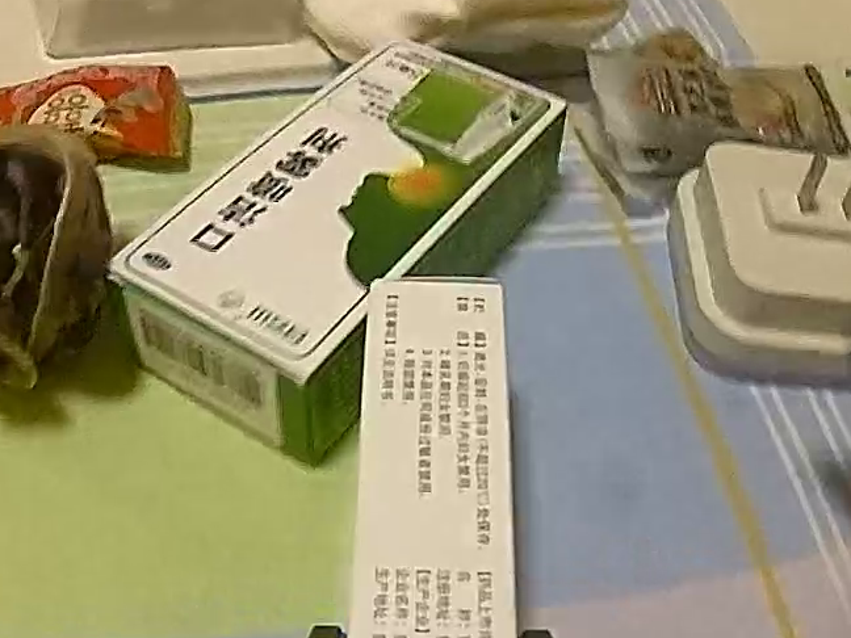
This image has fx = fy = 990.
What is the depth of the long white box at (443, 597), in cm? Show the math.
Actual size ≈ 2.5 cm
Edge pixels: (350, 596), (518, 599)
Size in pixels = √((518 − 350)² + (599 − 596)²) = 168 px
Distance from the camera = focal length × actual size / size in pixels = 990 × 2.5 / 168 = 14.7 cm
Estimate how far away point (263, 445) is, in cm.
21.1
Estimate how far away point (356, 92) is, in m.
0.239
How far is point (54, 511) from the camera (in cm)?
19.7
